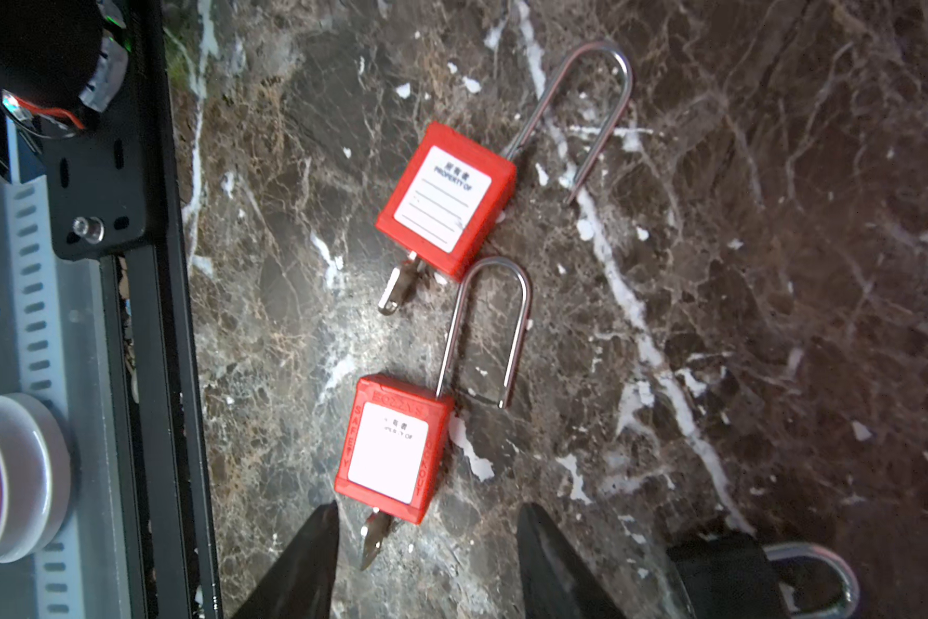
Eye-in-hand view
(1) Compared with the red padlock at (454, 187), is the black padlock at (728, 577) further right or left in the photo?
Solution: right
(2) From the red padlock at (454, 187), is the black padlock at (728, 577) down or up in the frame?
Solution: down
